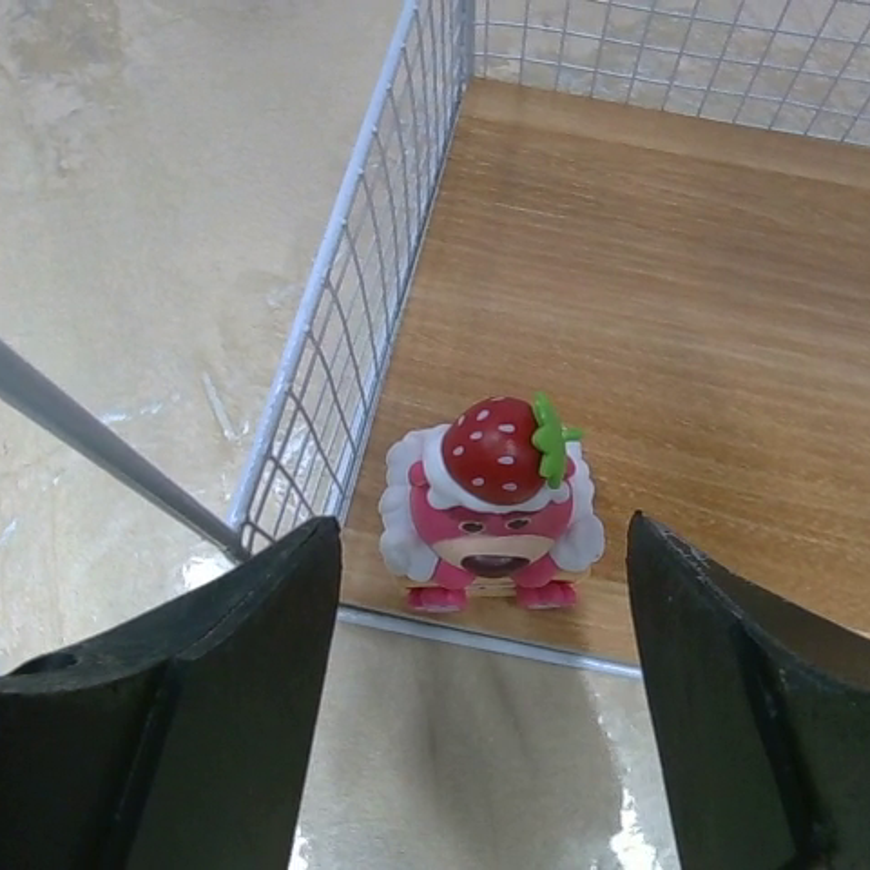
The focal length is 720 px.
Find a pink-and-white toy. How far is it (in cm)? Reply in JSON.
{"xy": [486, 502], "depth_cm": 14.2}
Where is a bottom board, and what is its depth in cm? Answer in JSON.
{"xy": [789, 330], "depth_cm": 22.6}
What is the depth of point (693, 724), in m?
0.101
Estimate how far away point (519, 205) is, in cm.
24.0
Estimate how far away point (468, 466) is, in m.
0.136
